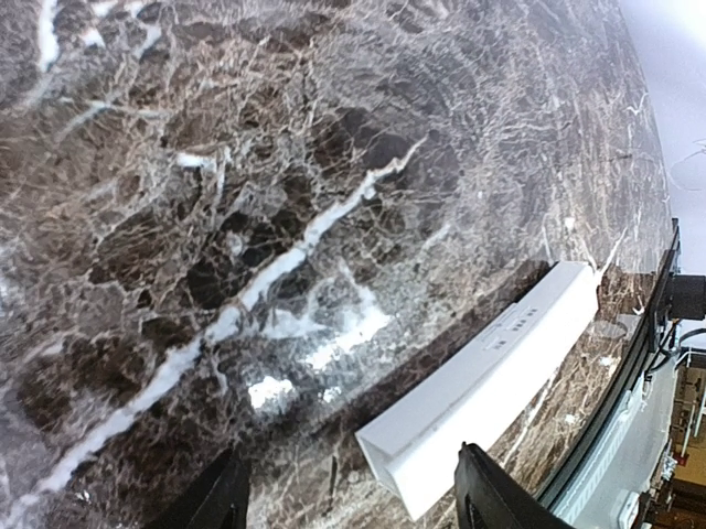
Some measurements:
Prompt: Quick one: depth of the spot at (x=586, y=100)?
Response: about 0.238 m

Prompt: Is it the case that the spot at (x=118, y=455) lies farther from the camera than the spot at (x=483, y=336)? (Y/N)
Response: N

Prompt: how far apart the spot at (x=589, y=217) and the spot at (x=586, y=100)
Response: about 0.098 m

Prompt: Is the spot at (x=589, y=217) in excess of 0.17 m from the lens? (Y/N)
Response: Y

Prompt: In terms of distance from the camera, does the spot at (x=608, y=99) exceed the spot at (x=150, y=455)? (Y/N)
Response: Y

